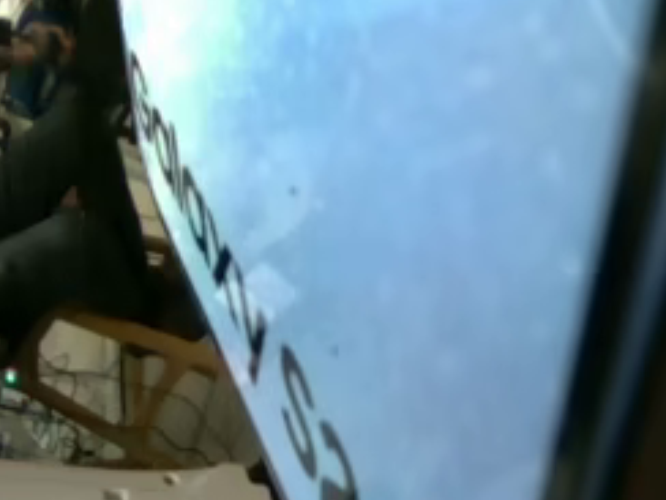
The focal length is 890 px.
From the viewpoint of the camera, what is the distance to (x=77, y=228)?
6.249 feet

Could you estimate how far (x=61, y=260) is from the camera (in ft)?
6.214

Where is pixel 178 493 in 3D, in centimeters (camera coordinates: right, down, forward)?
(-6.0, 9.5, 35.1)

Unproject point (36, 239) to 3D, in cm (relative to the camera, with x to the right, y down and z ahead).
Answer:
(-62.6, -2.4, 190.8)

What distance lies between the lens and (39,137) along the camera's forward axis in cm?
206.0

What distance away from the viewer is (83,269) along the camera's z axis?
1909 mm

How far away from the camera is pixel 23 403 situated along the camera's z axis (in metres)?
2.025

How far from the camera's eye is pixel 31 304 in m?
1.916

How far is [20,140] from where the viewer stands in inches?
82.08

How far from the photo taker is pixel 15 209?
203.5cm

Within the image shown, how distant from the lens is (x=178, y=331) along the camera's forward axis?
7.142 feet
